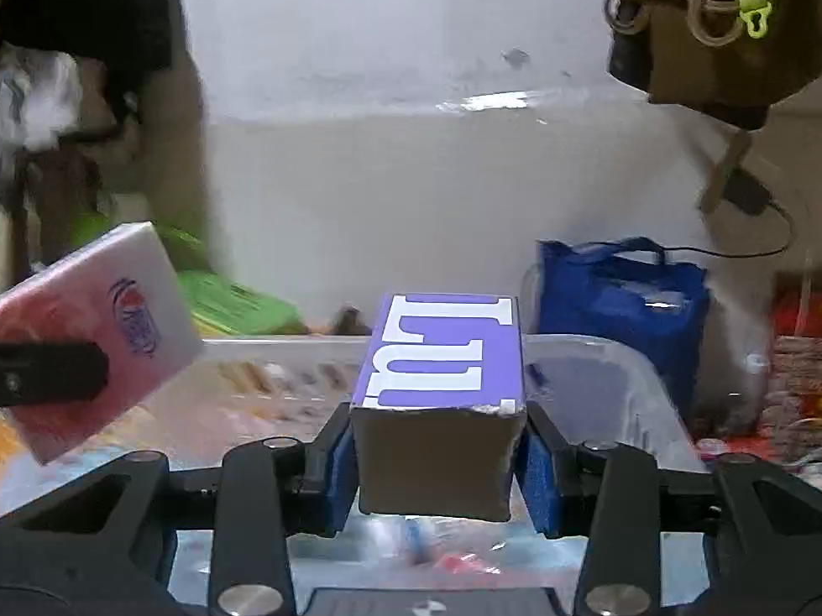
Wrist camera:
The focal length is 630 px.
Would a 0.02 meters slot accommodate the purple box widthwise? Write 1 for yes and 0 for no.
0
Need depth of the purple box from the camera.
0.114 meters.
